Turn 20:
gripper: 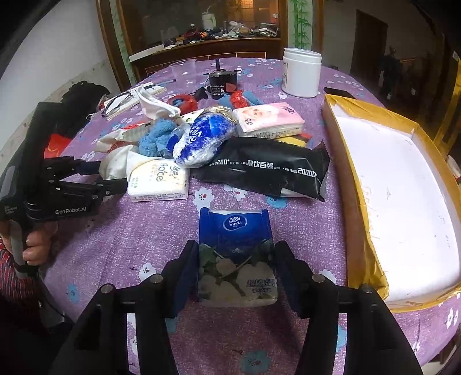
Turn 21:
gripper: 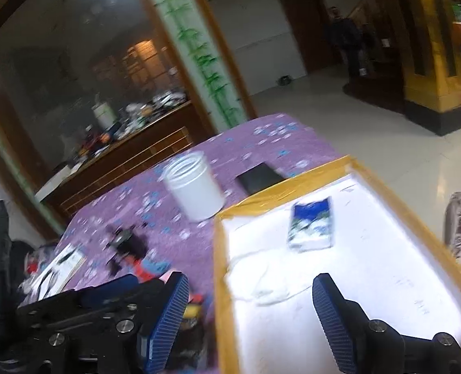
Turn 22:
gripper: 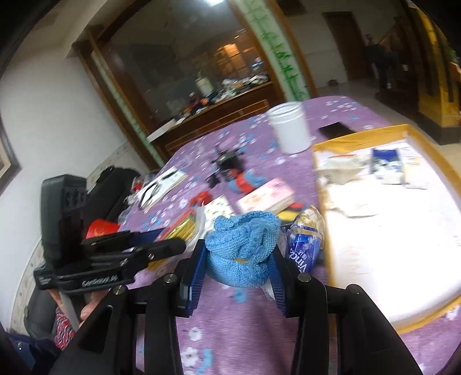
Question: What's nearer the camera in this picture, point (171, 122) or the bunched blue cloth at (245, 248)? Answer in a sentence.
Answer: The bunched blue cloth at (245, 248) sits closer.

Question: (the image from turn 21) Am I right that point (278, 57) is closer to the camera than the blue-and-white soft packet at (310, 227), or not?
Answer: no

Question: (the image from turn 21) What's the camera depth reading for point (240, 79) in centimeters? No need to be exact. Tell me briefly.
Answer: Estimated at 134 centimetres.

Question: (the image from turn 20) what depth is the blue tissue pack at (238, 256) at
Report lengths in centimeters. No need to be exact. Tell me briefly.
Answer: Estimated at 11 centimetres.

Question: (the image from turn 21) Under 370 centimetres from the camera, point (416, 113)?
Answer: yes

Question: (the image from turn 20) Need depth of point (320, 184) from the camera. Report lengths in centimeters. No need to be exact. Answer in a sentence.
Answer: The camera is 14 centimetres from point (320, 184).

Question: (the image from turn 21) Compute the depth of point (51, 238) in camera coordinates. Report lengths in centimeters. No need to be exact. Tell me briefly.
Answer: 154 centimetres from the camera.

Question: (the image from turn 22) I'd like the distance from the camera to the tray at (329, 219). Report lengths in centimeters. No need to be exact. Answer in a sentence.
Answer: It's roughly 22 centimetres from the lens.

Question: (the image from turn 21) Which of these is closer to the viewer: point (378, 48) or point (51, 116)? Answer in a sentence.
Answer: Pretty sure it's point (51, 116).

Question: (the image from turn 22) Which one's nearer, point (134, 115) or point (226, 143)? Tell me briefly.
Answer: Point (226, 143).

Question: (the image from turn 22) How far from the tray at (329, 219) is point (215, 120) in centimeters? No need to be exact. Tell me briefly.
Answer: ~129 centimetres

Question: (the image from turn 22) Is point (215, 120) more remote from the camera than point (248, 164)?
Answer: yes

